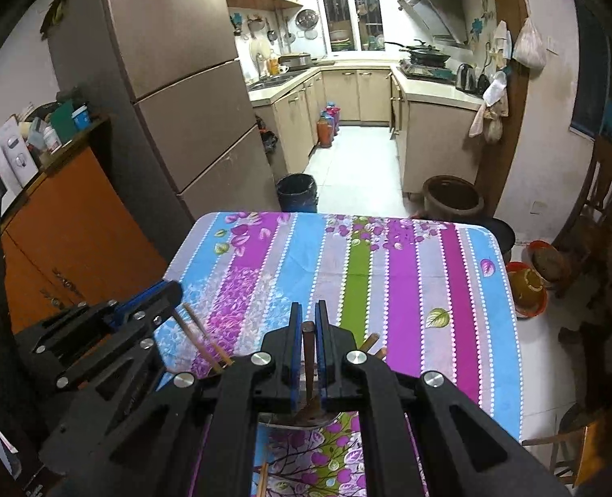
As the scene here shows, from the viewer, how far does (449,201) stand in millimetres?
1358

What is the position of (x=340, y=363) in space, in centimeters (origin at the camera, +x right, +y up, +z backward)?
(1.2, -4.0, -7.9)

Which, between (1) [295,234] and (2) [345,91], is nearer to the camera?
(1) [295,234]

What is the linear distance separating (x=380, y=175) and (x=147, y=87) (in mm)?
1816

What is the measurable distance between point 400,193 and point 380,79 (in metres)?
1.480

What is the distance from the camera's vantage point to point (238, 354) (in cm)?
39.0

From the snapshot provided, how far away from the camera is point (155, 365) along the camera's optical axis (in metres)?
0.087

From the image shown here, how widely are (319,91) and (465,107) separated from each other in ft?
5.476

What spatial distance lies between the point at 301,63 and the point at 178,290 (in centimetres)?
281.6

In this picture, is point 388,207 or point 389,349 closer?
point 389,349

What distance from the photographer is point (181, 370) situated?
379 mm

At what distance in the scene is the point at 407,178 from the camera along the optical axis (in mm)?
1532

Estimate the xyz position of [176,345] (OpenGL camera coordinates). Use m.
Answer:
(-0.257, -0.190, -0.415)

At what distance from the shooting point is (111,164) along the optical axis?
2.327 ft

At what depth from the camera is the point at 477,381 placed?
0.928 ft

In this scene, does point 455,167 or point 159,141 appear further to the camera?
point 455,167

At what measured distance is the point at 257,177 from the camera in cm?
117.7

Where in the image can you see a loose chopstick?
[262, 483]
